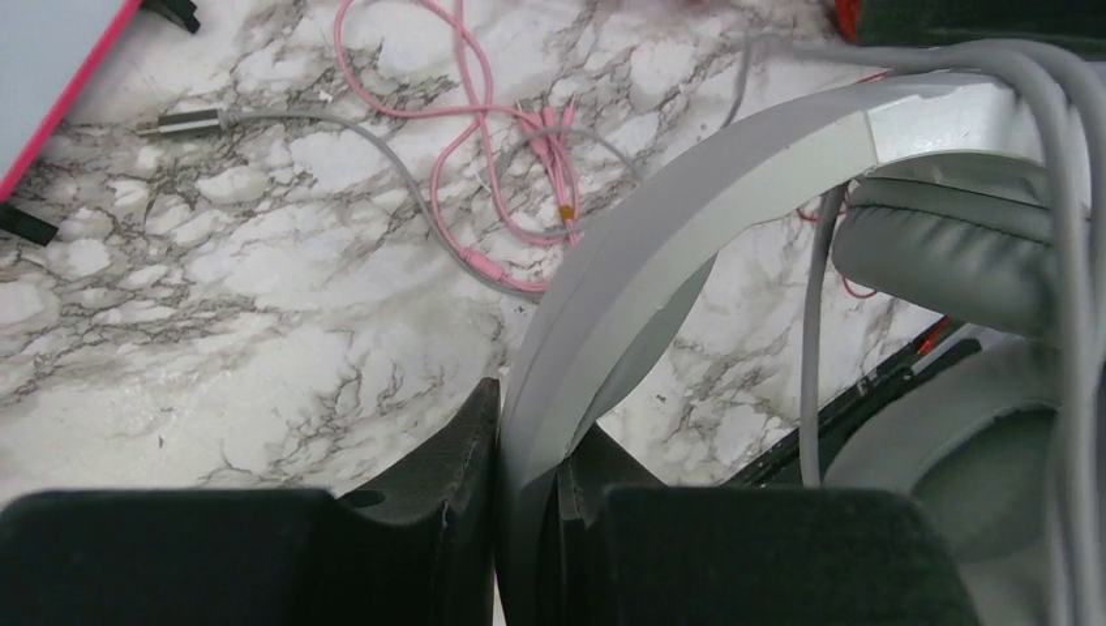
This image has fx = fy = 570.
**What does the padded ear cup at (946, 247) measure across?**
Around 2.6 centimeters

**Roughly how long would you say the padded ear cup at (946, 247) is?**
Around 4.5 centimeters

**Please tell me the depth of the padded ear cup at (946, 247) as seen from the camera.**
Around 11.2 centimeters

